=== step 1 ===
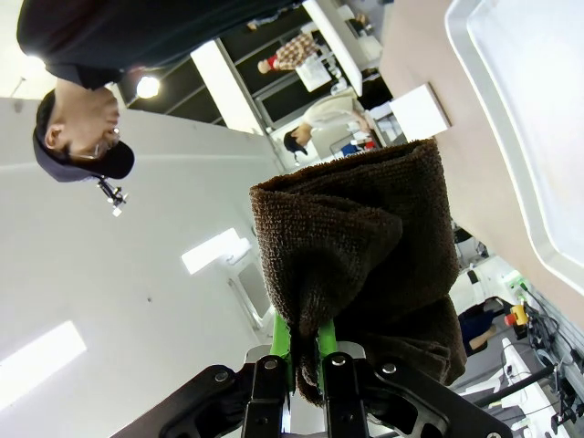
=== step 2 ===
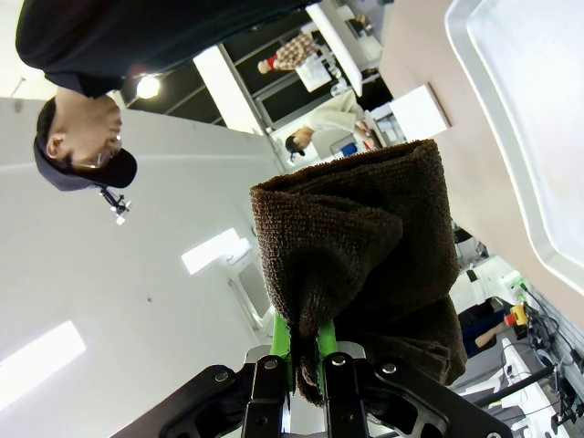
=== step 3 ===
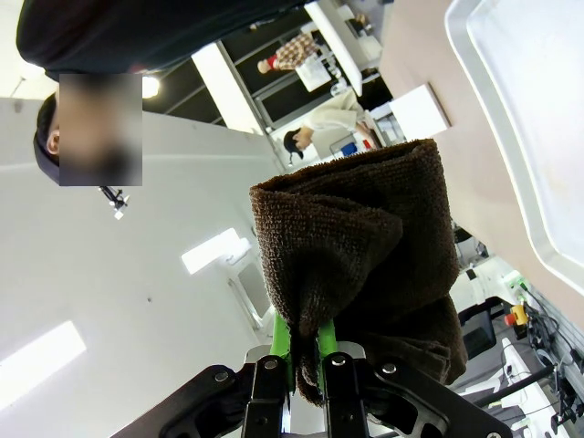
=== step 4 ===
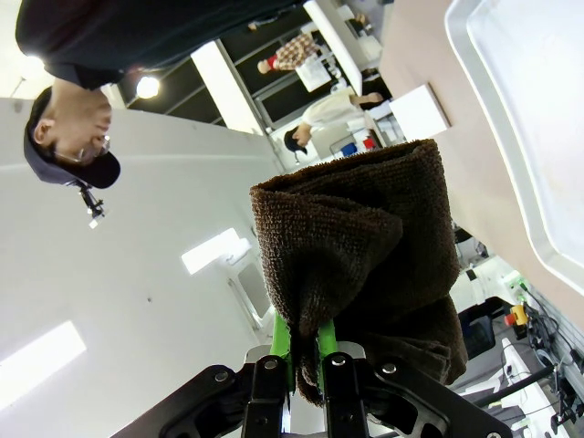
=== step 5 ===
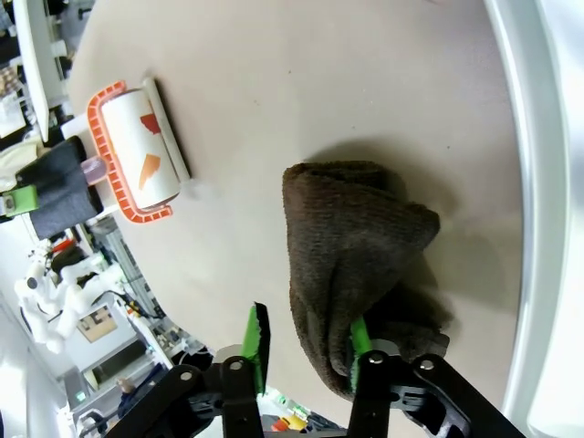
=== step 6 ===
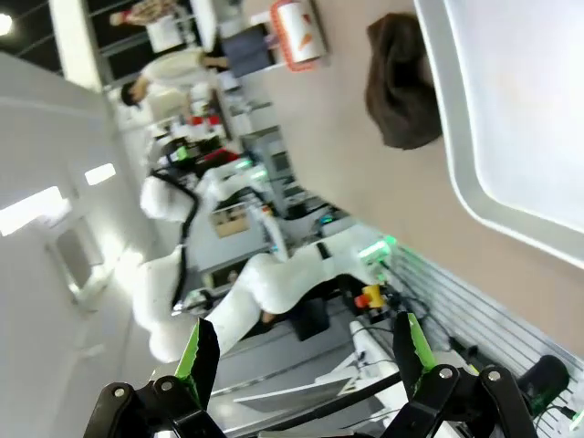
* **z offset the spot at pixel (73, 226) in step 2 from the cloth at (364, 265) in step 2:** 1.64 metres.
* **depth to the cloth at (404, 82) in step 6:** 0.33 metres.
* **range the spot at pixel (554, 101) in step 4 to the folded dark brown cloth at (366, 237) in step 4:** 0.29 metres.
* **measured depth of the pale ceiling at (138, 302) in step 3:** 2.00 metres.
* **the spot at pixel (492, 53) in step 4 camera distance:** 0.31 metres.
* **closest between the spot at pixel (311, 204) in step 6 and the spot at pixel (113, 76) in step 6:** The spot at pixel (311, 204) in step 6.
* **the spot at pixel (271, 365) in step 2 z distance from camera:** 0.10 metres.
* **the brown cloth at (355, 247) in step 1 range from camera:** 0.12 metres.
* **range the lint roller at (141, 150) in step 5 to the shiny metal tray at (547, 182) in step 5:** 0.29 metres.
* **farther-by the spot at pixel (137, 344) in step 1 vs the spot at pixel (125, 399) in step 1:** 0.27 metres.
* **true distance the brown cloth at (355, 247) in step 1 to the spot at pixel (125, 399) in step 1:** 2.02 metres.
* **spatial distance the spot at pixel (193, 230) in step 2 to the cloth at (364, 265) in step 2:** 2.89 metres.
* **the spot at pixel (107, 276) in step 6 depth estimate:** 3.08 metres.
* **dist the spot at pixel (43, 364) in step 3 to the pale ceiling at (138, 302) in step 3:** 0.82 metres.
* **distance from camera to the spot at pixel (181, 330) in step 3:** 2.23 metres.
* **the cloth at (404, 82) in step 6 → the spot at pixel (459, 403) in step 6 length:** 0.33 metres.
